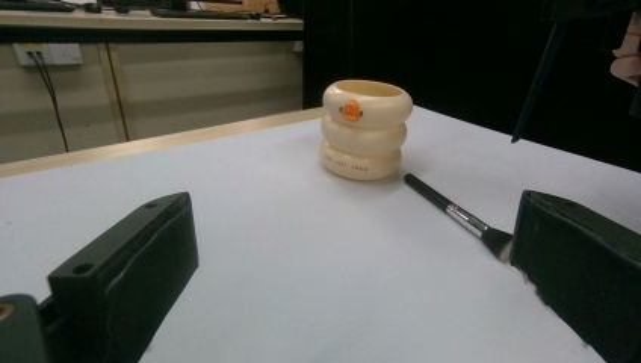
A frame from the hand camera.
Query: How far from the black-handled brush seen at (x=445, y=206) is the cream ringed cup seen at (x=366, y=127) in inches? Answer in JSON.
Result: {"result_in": 4.5}
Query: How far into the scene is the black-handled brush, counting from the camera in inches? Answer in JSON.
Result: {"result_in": 13.2}
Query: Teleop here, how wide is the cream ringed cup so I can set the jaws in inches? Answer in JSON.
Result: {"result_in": 3.8}
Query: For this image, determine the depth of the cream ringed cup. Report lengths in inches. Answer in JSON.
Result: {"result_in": 13.7}
